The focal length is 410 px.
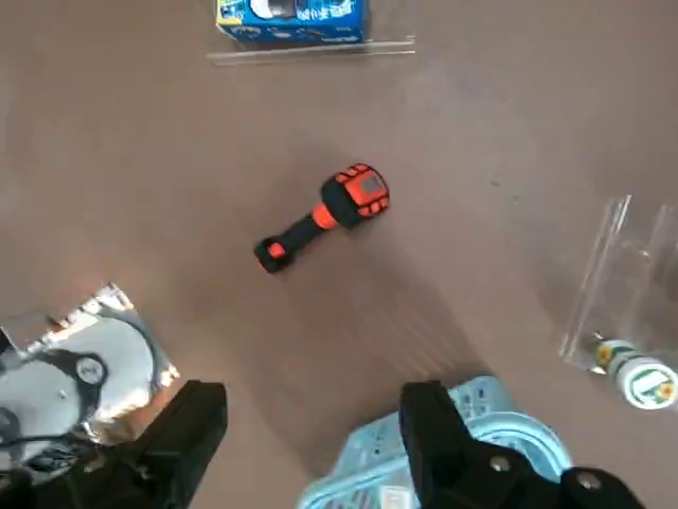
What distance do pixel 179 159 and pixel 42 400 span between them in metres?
0.38

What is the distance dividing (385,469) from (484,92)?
0.47 metres

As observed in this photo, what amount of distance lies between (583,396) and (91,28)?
2.970ft

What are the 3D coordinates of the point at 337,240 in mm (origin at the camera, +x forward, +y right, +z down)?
(602, -7, -27)

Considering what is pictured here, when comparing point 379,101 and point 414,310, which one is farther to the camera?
point 414,310

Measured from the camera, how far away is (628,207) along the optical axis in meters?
0.52

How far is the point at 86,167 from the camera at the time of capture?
0.67 m

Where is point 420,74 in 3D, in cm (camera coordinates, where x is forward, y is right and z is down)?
(54.0, 10.3, -24.4)

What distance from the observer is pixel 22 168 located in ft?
2.26

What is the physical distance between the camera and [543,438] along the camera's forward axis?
0.41 m

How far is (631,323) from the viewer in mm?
541

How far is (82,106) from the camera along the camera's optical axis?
2.125ft

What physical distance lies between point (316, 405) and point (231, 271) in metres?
0.25

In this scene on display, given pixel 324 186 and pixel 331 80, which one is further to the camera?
pixel 331 80

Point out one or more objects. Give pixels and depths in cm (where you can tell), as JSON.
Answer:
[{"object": "bare table", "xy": [128, 139], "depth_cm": 64.1}, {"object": "blue shopping basket", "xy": [373, 451]}, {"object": "barcode scanner", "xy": [323, 217], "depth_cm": 52.3}]

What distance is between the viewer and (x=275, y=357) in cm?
65.7

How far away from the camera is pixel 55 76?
647 millimetres

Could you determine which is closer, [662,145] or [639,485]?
[662,145]
